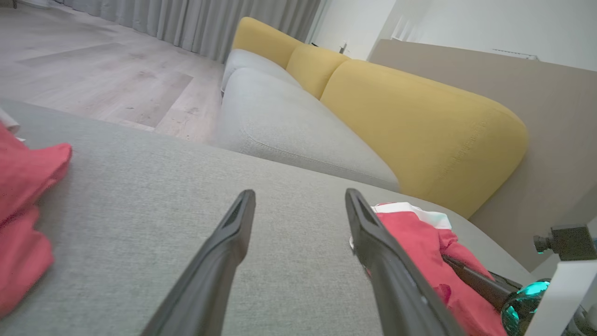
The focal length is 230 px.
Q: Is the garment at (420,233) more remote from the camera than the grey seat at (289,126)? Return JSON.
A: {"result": false}
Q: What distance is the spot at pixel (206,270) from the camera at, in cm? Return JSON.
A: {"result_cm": 6.6}
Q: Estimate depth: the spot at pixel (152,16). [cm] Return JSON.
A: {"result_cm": 264.4}
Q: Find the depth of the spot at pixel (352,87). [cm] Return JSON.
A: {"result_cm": 125.0}
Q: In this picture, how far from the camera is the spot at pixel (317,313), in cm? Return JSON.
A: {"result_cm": 17.1}
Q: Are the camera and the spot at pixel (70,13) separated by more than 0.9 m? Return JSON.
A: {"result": true}
